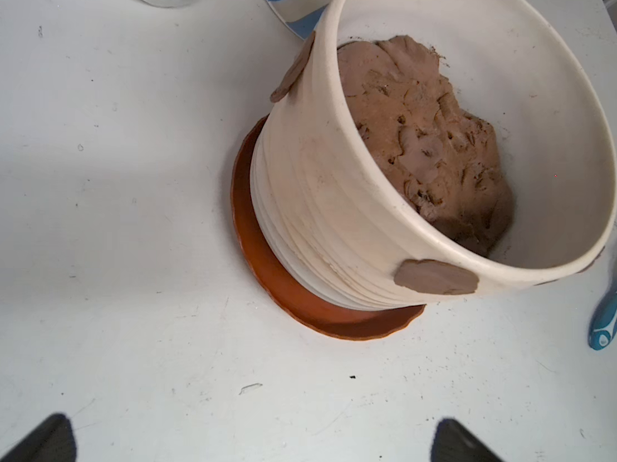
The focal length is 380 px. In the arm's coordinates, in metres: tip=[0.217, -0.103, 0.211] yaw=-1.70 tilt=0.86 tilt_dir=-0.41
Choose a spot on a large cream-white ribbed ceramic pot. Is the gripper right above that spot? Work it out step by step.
Large cream-white ribbed ceramic pot: at (342, 229)
Where the gripper would land: (172, 388)
Gap right in the image ≈ 0.072 m
Gap up in the image ≈ 0.081 m
Image right, in the arm's axes = (cos(yaw), sin(yaw)) = (cos(-1.70), sin(-1.70)) = (-0.129, -0.992)
Image up, in the arm's axes = (-sin(yaw), cos(yaw)) = (0.992, -0.129)
Move = gap right × image right + gap up × image up = 0.072 × (-0.129, -0.992) + 0.081 × (0.992, -0.129) = (0.071, -0.082) m
Target = tip + move = (0.217, -0.103) + (0.071, -0.082) = (0.288, -0.185) m
Length of the move = √(0.071² + (-0.082)²) = 0.108 m
Lined up (within 0.02 m)? 0.108 ≥ 0.02, so no
